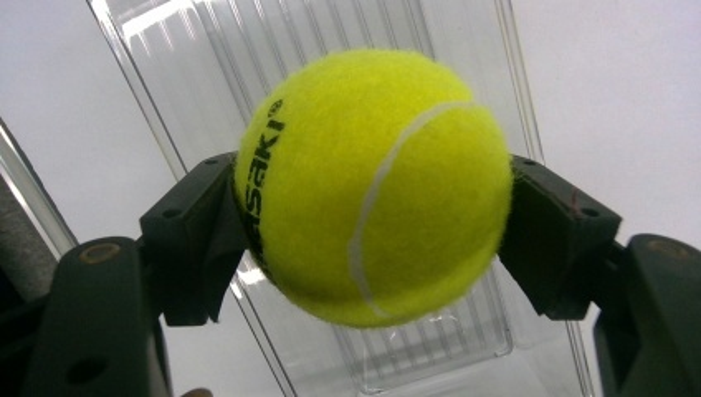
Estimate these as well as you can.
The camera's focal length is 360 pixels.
Does the point at (683,255) lie farther from the camera than the point at (472,32)? True or false?

False.

Please report the distance between the lens and the point at (364,358).

I'd say 20.3 centimetres.

What distance separates the point at (683,255) from the point at (364,358)?

16.4 centimetres or so.

At what distance from the camera does the point at (691,212) appear?

Around 18.3 centimetres.

how about the point at (584,110), is it farther than 40 centimetres from the camera
True or false?

False.

The point at (472,291) or the point at (214,113): which one is nearer the camera?

That's the point at (214,113).

Determine the distance from the point at (691,212) to the point at (472,32).

The distance is about 14.7 centimetres.

